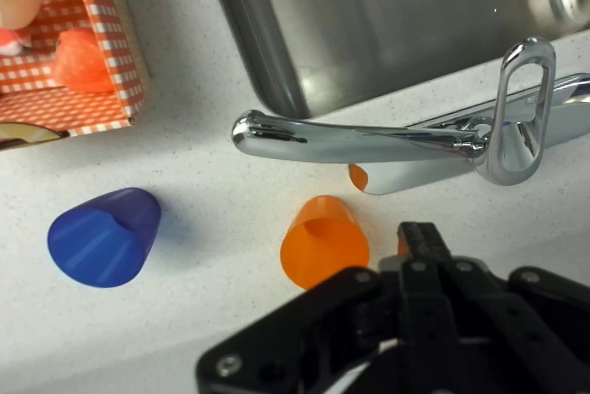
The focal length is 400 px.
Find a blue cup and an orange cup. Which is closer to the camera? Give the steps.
Blue cup: at (99, 246), depth: about 33.5 cm
Orange cup: at (324, 246), depth: about 37.3 cm
Comparison: 33.5 < 37.3
Answer: blue cup
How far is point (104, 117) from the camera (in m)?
0.29
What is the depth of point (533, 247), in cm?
45.4
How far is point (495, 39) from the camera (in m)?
0.40
